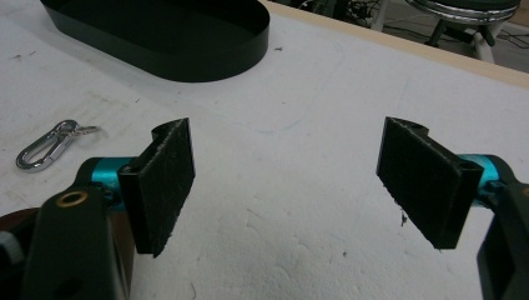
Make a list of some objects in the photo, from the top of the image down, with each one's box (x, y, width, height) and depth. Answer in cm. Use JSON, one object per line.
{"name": "black oval tray", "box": [41, 0, 228, 82], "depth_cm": 31.0}
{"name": "silver carabiner", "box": [16, 120, 83, 52], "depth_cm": 21.1}

